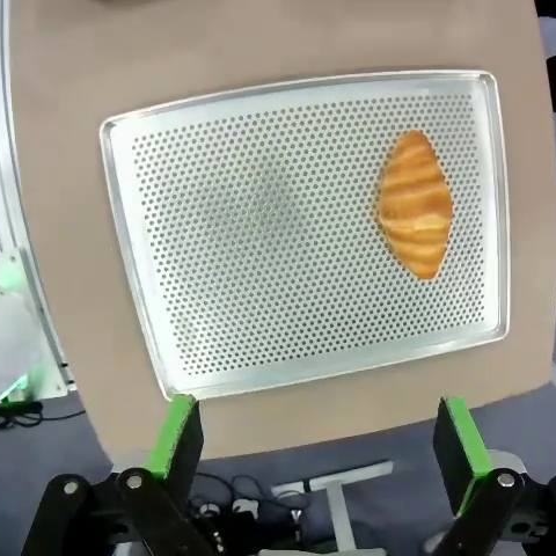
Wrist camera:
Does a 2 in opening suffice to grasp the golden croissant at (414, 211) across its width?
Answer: No
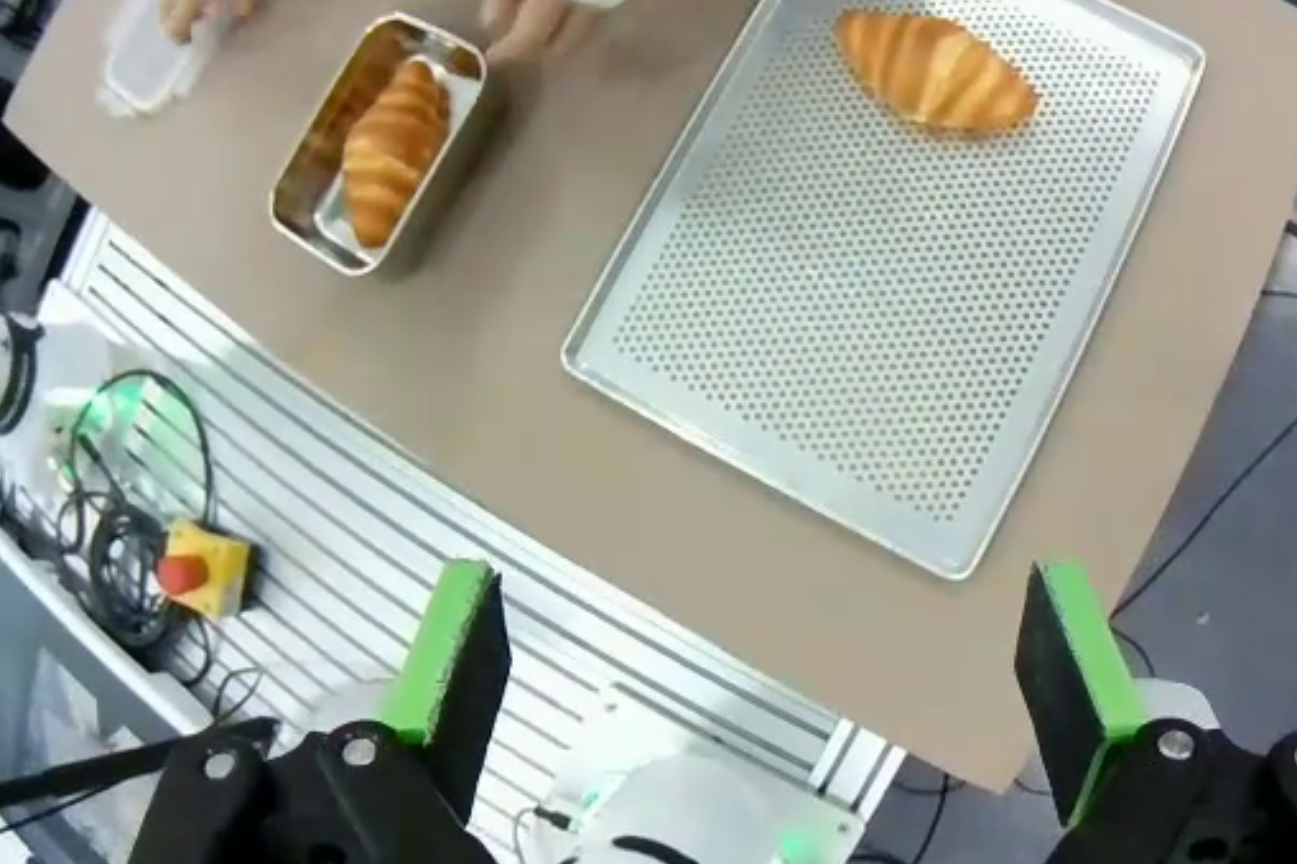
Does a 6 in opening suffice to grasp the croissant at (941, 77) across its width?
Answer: Yes
